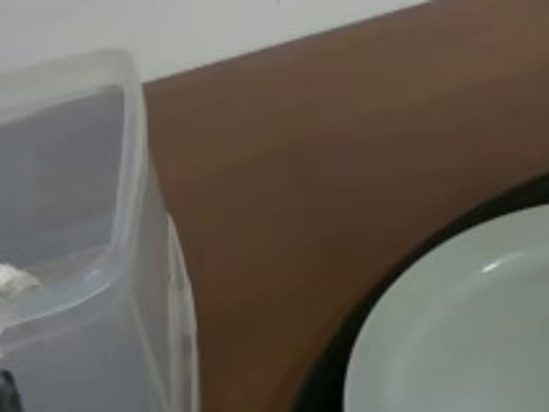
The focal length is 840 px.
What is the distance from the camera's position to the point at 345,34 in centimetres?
62.9

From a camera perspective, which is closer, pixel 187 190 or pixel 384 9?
pixel 187 190

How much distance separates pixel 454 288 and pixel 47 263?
0.704ft

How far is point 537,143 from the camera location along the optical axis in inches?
17.78

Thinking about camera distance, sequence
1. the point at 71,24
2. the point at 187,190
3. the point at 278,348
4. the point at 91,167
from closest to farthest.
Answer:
the point at 278,348
the point at 91,167
the point at 187,190
the point at 71,24

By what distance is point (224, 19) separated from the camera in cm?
62.3

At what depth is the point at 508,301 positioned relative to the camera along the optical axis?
1.135 feet

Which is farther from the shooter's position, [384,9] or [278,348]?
[384,9]

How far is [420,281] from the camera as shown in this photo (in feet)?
1.143

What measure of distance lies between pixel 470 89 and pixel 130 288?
0.315 meters

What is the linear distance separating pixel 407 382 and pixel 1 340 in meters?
0.140

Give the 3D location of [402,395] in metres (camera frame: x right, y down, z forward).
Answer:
(0.048, 0.069, 0.312)

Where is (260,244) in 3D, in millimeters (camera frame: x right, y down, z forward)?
(-5, 19, 440)

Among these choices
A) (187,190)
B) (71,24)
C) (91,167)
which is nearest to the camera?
(91,167)

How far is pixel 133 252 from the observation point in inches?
10.80

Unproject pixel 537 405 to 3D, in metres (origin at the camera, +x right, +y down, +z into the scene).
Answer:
(0.096, 0.073, 0.303)

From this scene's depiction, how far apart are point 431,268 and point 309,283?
7.3 centimetres

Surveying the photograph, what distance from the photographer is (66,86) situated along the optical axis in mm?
404

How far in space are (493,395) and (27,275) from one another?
0.751ft

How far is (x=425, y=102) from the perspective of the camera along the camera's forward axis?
0.516m

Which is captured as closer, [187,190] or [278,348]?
[278,348]

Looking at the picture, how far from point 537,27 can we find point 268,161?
0.220 m

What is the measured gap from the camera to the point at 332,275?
40.6 centimetres
